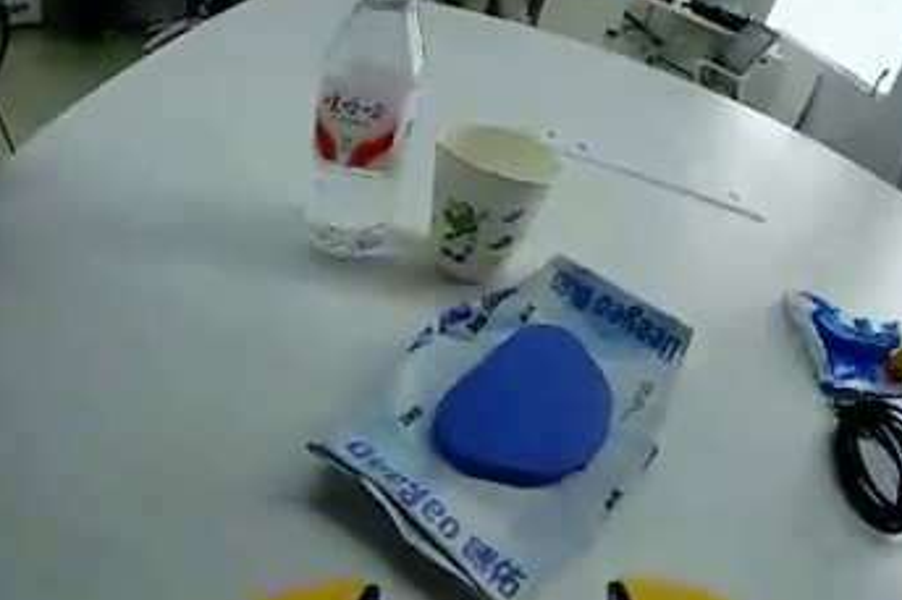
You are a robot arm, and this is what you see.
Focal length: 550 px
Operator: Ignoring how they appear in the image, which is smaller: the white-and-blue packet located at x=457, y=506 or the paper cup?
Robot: paper cup
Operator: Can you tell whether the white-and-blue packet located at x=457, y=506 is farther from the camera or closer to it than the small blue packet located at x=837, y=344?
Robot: closer
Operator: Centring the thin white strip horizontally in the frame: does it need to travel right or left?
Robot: left
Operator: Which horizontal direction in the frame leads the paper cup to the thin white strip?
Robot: right
